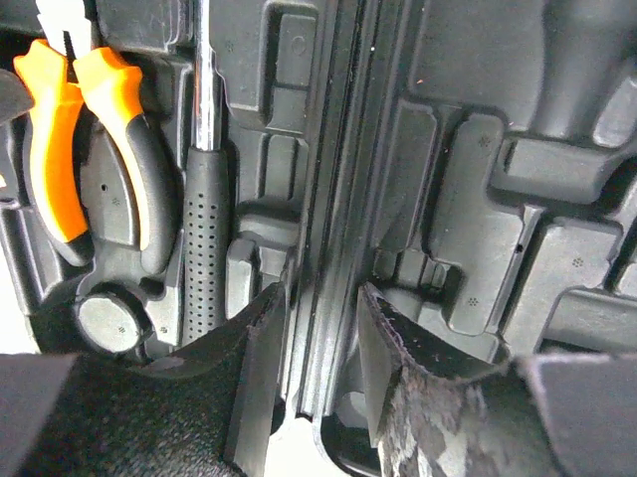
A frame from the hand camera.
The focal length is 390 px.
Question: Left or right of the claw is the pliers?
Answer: left

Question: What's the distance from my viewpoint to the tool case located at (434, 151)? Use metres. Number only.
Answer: 0.131

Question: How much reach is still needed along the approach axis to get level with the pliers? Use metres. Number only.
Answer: 0.048

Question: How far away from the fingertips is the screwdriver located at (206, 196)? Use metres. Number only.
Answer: 0.058

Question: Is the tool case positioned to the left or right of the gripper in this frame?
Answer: right

